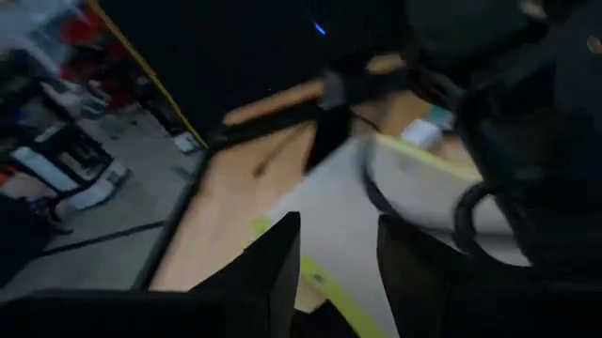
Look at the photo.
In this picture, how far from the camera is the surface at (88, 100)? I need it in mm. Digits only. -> 4239
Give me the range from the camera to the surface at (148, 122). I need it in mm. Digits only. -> 4315
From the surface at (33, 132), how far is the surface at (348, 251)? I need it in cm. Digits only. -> 358.0
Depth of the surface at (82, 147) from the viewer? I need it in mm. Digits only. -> 3201
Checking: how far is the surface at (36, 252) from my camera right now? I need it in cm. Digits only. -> 292.3
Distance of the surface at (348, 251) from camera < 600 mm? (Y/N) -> Y.
